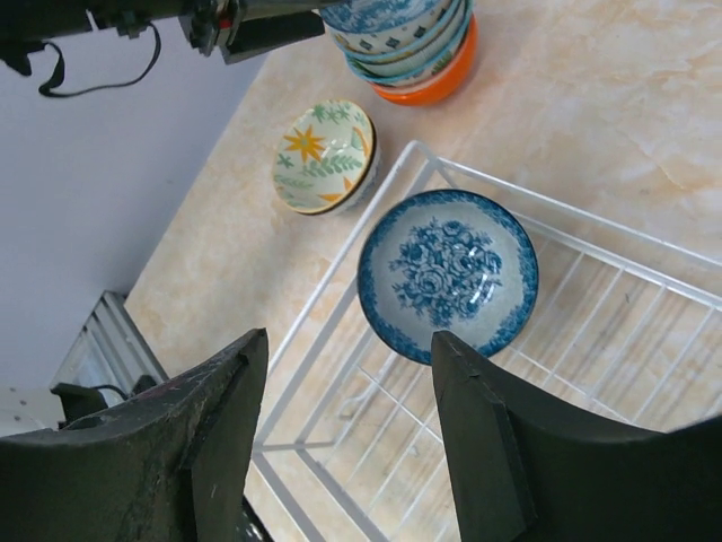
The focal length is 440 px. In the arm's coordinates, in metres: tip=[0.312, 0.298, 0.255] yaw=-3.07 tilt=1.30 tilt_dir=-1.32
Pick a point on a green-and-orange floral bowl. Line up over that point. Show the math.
Green-and-orange floral bowl: at (327, 157)
Going straight down, the gripper lands at: (520, 397)
Gap right in the image ≈ -0.167 m
Gap up in the image ≈ 0.262 m
Image right, in the arm's axes = (cos(yaw), sin(yaw)) = (cos(-3.07), sin(-3.07)) = (-0.997, -0.072)
Image up, in the arm's axes = (-sin(yaw), cos(yaw)) = (0.072, -0.997)
Move = gap right × image right + gap up × image up = -0.167 × (-0.997, -0.072) + 0.262 × (0.072, -0.997) = (0.185, -0.249) m
Target = tip + move = (0.312, 0.298) + (0.185, -0.249) = (0.497, 0.049) m
Length of the move = √(0.185² + (-0.249)²) = 0.310 m
Already lined up (within 0.02 m)? 0.310 ≥ 0.02, so no
